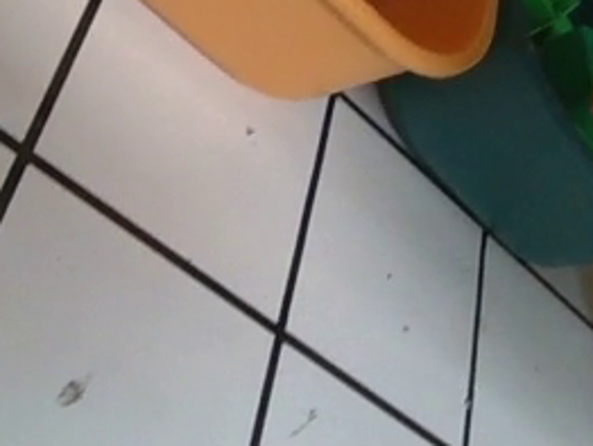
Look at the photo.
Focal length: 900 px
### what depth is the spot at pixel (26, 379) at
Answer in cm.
21.0 centimeters

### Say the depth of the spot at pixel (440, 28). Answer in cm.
29.9 centimeters

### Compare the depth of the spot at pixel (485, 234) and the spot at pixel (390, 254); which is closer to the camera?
the spot at pixel (390, 254)

